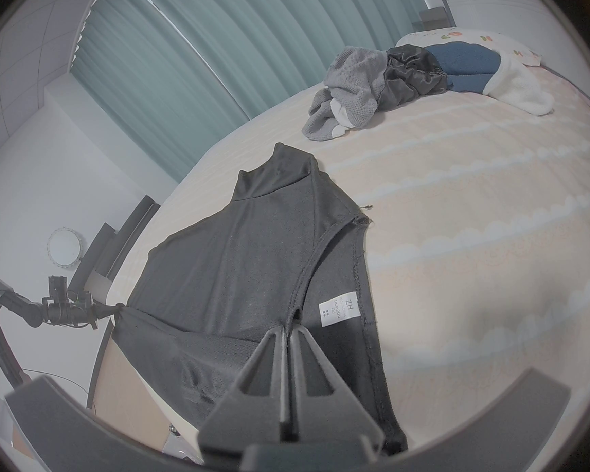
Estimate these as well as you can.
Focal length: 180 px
camera to pixel (210, 292) distance pls

213 mm

Which is closer to where the photo was taken from, pixel (425, 336) or pixel (375, 283)?

pixel (425, 336)

please estimate depth for pixel (142, 291)

342 mm

Is pixel (278, 195) out past 600 mm from the camera? True or false?

false

I'm checking: pixel (355, 144) further than 100 mm from the camera? True or false?

true

How far away from the viewer does pixel (286, 207) sit?

233 mm

